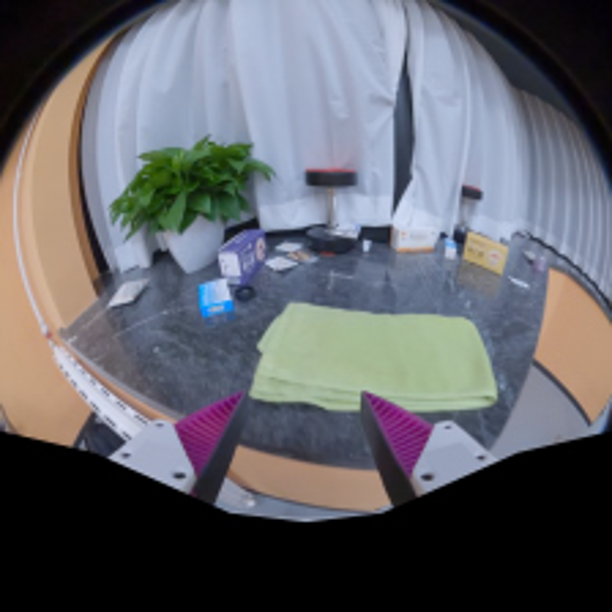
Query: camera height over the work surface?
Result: It's 29.5 centimetres up.
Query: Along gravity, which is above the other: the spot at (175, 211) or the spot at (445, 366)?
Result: The spot at (175, 211) is higher.
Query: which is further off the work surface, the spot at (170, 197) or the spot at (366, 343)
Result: It's the spot at (170, 197).
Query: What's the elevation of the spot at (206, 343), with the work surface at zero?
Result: It's 0.0 centimetres up.
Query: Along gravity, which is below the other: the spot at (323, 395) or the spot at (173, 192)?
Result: It's the spot at (323, 395).
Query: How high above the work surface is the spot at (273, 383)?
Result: It's 1.9 centimetres up.
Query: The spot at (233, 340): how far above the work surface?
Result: Its height is 0.0 centimetres.
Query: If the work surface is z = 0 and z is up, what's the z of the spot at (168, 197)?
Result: It's 25.4 centimetres up.
